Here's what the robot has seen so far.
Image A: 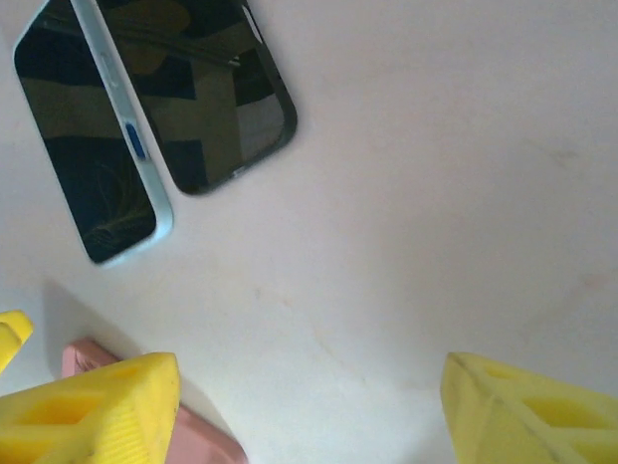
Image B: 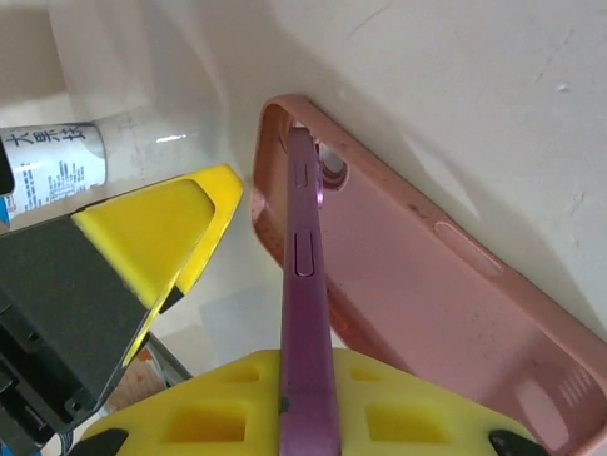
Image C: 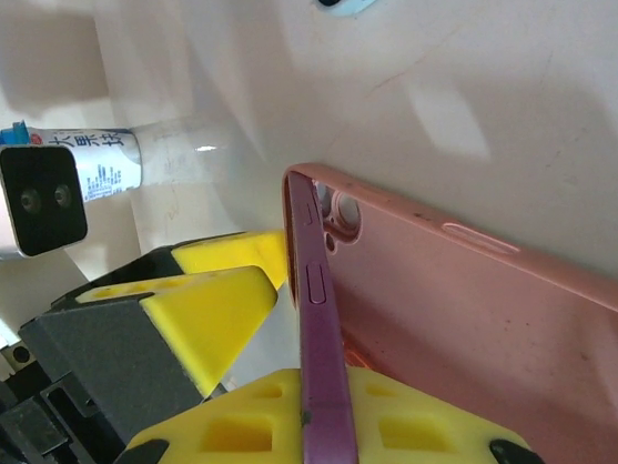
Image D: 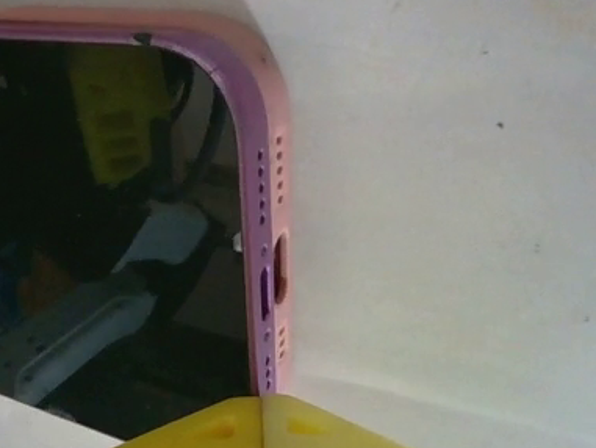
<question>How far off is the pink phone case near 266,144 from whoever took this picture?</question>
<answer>3.3 inches</answer>
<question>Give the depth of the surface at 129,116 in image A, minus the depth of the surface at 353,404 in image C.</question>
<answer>5.3 inches</answer>
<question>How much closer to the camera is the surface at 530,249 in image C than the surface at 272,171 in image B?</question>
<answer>4.1 inches</answer>
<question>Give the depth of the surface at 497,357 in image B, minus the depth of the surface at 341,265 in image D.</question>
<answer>1.5 inches</answer>
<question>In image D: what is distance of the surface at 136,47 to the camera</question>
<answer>3.3 inches</answer>
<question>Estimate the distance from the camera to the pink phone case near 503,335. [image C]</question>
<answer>4.4 inches</answer>
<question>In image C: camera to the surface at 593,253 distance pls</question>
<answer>3.8 inches</answer>
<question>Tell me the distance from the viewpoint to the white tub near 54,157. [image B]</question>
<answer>16.7 inches</answer>
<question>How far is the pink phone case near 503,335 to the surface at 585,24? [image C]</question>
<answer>2.9 inches</answer>
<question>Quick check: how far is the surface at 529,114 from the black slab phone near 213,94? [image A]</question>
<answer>5.1 inches</answer>
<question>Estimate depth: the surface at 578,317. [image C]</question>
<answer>3.7 inches</answer>
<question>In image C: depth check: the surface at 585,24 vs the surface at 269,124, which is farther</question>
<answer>the surface at 269,124</answer>
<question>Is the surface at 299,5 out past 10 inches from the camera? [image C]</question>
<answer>nope</answer>
